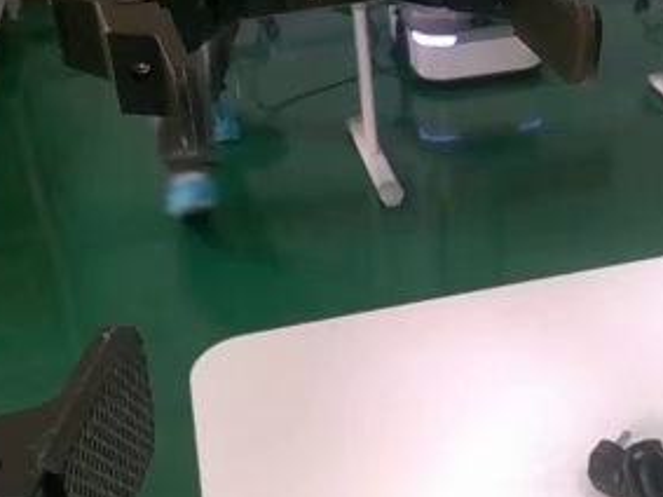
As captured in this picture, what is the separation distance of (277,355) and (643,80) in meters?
2.69

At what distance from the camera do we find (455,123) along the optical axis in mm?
3105

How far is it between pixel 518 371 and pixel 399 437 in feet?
0.40

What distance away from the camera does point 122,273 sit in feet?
8.35

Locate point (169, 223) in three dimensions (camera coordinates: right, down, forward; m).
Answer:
(-0.420, -0.062, 2.737)

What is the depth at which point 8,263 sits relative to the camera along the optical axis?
264.0 centimetres

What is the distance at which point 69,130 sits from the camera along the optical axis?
3.32m

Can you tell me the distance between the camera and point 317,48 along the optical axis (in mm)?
3749

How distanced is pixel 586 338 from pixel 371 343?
7.15 inches

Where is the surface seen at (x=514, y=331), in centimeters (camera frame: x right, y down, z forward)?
(15.7, 7.1, 86.1)

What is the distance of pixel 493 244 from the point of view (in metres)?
2.50

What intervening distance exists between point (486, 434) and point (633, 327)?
184mm

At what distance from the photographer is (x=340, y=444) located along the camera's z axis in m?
0.76

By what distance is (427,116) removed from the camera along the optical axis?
316.6cm

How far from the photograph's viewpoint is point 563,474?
27.97 inches

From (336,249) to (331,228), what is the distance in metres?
0.11

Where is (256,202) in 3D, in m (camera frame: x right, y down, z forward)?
(-0.197, -0.120, 2.793)
